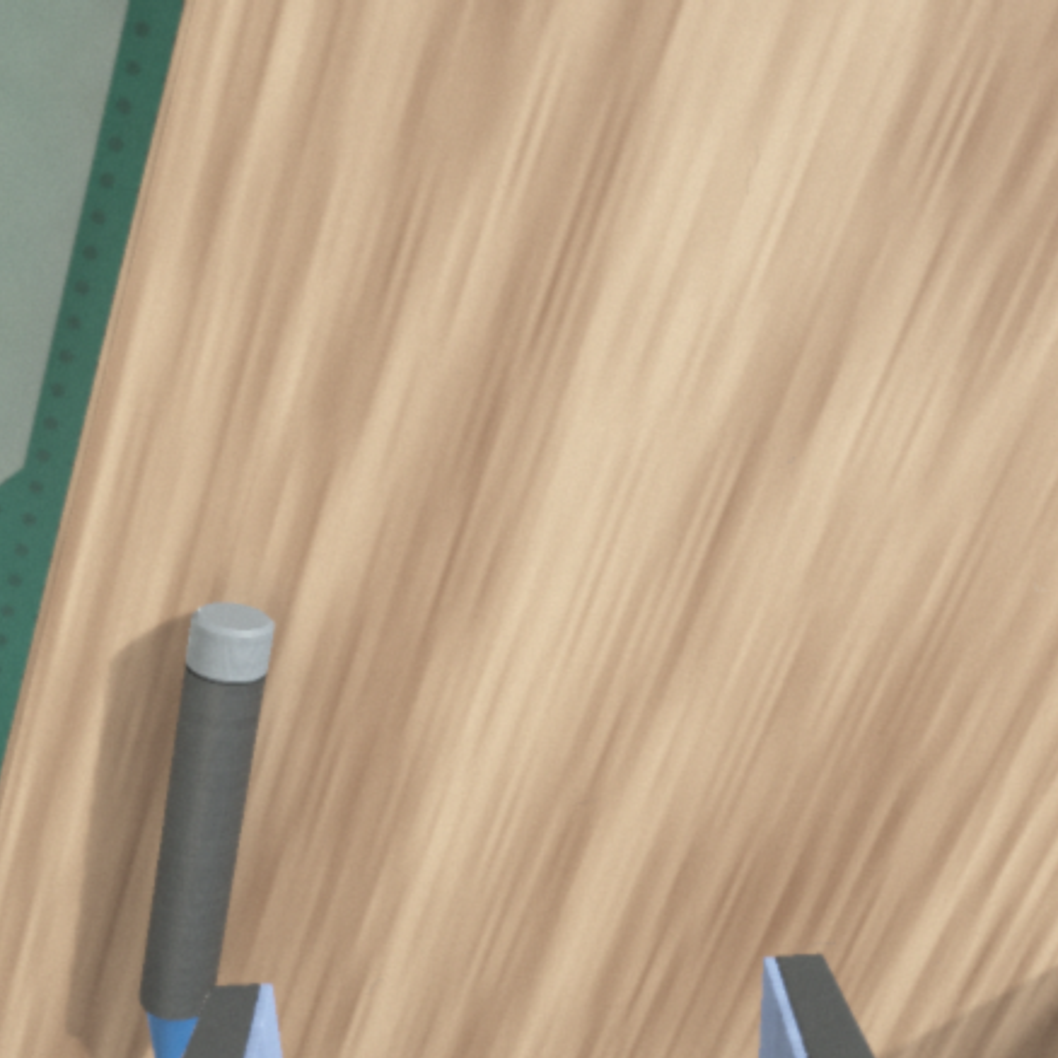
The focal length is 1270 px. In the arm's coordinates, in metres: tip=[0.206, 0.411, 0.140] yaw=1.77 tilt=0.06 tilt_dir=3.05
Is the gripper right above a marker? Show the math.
Marker: at (201, 820)
Going straight down, the gripper lands at: (495, 665)
Error right in the image ≈ -0.058 m
Error up in the image ≈ -0.023 m
Image right, in the arm's axes = (cos(yaw), sin(yaw)) = (cos(1.77), sin(1.77)) = (-0.198, 0.980)
Image up, in the arm's axes = (-sin(yaw), cos(yaw)) = (-0.980, -0.198)
Move = error right × image right + error up × image up = -0.058 × (-0.198, 0.980) + (-0.023) × (-0.980, -0.198) = (0.034, -0.052) m
Goal = tip + move = (0.206, 0.411) + (0.034, -0.052) = (0.240, 0.359) m
Length of the move = √(0.034² + (-0.052)²) = 0.062 m
Lined up (within 0.02 m)? 0.062 ≥ 0.02, so no
